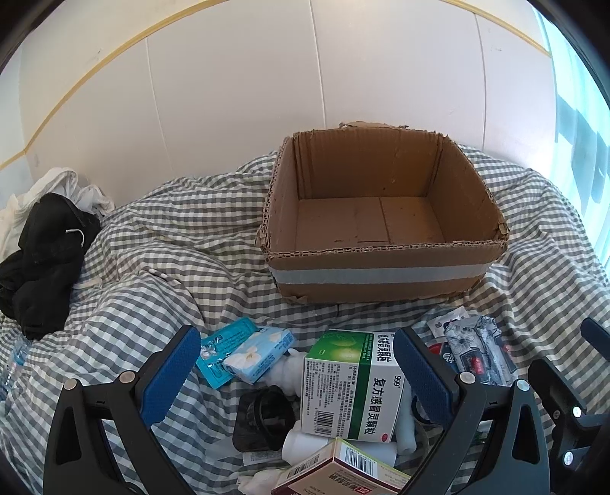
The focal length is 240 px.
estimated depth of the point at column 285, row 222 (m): 0.314
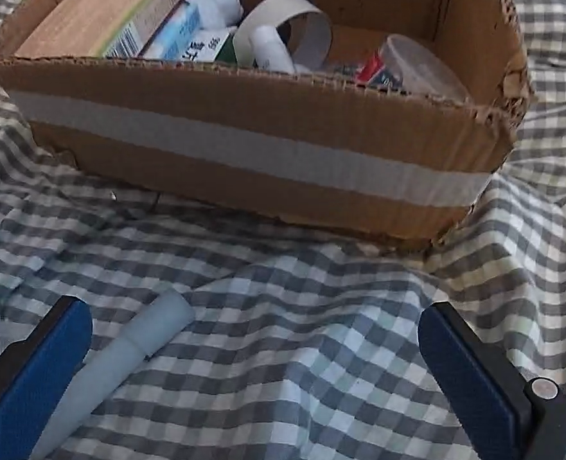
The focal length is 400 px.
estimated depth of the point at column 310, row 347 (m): 0.173
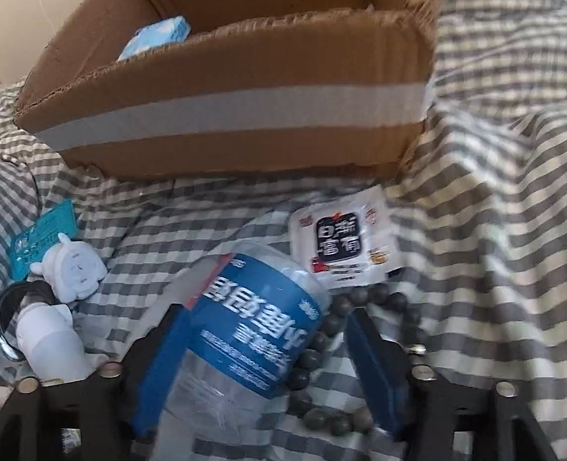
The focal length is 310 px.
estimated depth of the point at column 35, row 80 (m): 0.159
